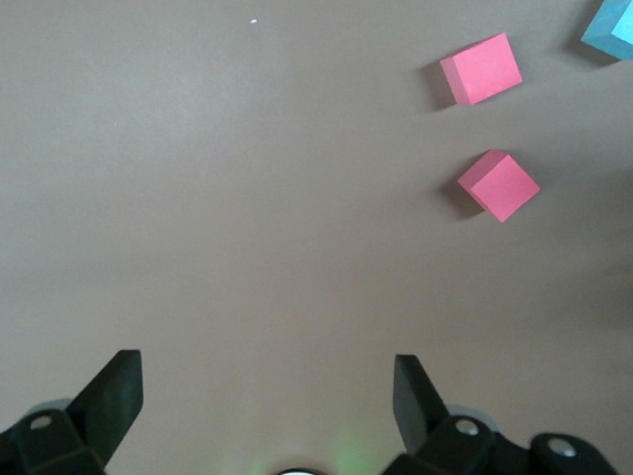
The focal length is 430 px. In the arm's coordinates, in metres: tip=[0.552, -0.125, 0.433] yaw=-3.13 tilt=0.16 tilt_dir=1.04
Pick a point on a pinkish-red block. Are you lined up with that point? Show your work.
Pinkish-red block: at (483, 70)
Going straight down, the gripper lands at: (314, 188)
Offset right in the picture ≈ 0.195 m
Offset up in the picture ≈ 0.145 m
Picture right, in the arm's axes = (cos(yaw), sin(yaw)) = (cos(-3.13), sin(-3.13)) = (-1.000, -0.012)
Picture up, in the arm's axes = (-sin(yaw), cos(yaw)) = (0.012, -1.000)
Move = offset right × picture right + offset up × picture up = 0.195 × (-1.000, -0.012) + 0.145 × (0.012, -1.000) = (-0.193, -0.147) m
New position = tip + move = (0.552, -0.125) + (-0.193, -0.147) = (0.359, -0.272) m
Distance to move = √((-0.193)² + (-0.147)²) = 0.243 m
Lined up (within 0.02 m)? 0.243 ≥ 0.02, so no
